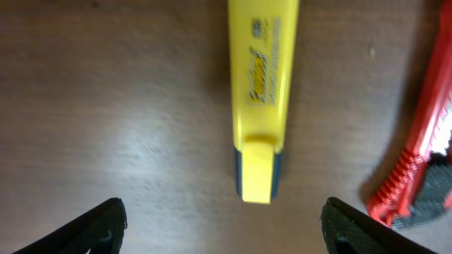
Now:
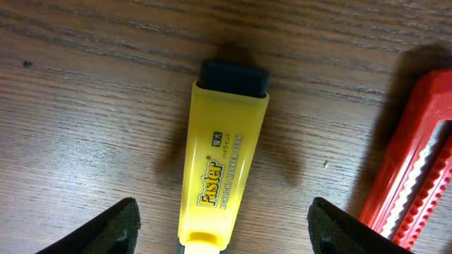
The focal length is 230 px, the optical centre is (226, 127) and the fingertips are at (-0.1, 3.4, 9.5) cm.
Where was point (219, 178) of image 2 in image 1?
[264, 72]
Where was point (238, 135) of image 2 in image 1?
[275, 19]
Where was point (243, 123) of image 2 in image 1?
[278, 5]
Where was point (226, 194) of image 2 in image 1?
[273, 89]
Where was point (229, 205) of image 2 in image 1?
[277, 100]
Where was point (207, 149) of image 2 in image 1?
[249, 39]
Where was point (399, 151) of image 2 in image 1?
out of view
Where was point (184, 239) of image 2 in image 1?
[240, 144]
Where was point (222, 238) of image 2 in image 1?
[274, 137]
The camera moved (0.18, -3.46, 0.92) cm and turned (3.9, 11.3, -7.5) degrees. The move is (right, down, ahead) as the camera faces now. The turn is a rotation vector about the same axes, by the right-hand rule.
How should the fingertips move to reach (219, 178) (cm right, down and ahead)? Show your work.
Match in image 1: (264, 72)
Lens distortion: small
Corrected for the turn = (264, 72) rotated by (-3.9, -11.3, 7.5) degrees = (224, 91)
Parallax in y = 91 − 178 = -87 px
Pixels from centre = 91 − 127 = -36 px
Depth = (focal length × move down − pixels from centre × move ahead) ÷ parallax = (230 × (-3.46) − (-36) × 0.92) ÷ (-87) = (-795.8 − (-33.12)) ÷ (-87) = -762.68 ÷ (-87) = 8.8 cm
Right of the camera = (x − centre x) × depth ÷ focal length = (219 − 226) × 8.8 ÷ 230 = -0.3 cm
Down from the camera = (y − centre y) × depth ÷ focal length = (178 − 127) × 8.8 ÷ 230 = 2.0 cm
Offset = (right, down, depth) − fingertips = (-0.3, 2.0, 8.8) − (-0.1, 3.4, 9.5) = (-0.2, -1.4, -0.7) cm
Is that point where the fingertips would close? maybe
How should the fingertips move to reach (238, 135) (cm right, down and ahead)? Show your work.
Match in image 1: (275, 19)
Lens distortion: small
Corrected for the turn = (275, 19) rotated by (-3.9, -11.3, 7.5) degrees = (240, 44)
Parallax in y = 44 − 135 = -91 px
Pixels from centre = 44 − 127 = -83 px
Depth = (focal length × move down − pixels from centre × move ahead) ÷ parallax = (230 × (-3.46) − (-83) × 0.92) ÷ (-91) = (-795.8 − (-76.36)) ÷ (-91) = -719.44 ÷ (-91) = 7.9 cm
Right of the camera = (x − centre x) × depth ÷ focal length = (238 − 226) × 7.9 ÷ 230 = 0.4 cm
Down from the camera = (y − centre y) × depth ÷ focal length = (135 − 127) × 7.9 ÷ 230 = 0.3 cm
Offset = (right, down, depth) − fingertips = (0.4, 0.3, 7.9) − (-0.1, 3.4, 9.5) = (0.5, -3.1, -1.6) cm
Is that point where the fingertips would close? no
